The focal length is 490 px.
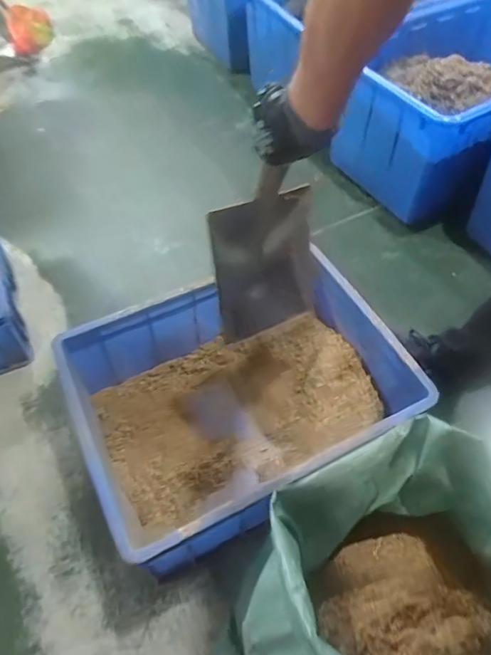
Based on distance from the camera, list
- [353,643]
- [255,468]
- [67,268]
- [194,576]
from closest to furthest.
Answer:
[353,643] < [194,576] < [255,468] < [67,268]

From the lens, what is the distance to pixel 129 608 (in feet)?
2.74

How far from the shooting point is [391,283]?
4.082 feet

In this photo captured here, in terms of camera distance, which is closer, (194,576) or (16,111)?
(194,576)

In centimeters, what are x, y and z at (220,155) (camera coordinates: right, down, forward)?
(-7.9, -53.4, 153.8)

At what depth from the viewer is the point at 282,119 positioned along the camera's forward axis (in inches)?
22.56

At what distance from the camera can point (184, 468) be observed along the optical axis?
36.64 inches

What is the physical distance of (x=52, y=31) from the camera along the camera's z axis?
1.97 metres

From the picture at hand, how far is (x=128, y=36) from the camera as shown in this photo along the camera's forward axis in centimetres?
201.7

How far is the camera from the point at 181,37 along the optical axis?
2.01 m

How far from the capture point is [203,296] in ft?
3.13

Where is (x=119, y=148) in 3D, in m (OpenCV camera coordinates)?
(-0.380, -0.541, 1.496)

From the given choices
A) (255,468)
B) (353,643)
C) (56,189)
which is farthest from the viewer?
(56,189)

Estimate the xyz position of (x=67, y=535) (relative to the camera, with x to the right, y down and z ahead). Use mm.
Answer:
(-326, 379, 904)

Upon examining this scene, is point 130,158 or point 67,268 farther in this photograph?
point 130,158

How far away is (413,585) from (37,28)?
224.3cm

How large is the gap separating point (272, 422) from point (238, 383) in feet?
0.36

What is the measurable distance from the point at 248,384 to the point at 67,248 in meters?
0.64

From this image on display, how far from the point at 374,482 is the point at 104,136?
134.5 cm

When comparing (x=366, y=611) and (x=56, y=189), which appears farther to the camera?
(x=56, y=189)

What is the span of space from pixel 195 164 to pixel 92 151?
308 mm

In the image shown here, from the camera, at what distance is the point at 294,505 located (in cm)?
59.2

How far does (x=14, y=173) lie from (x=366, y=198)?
101.2 centimetres
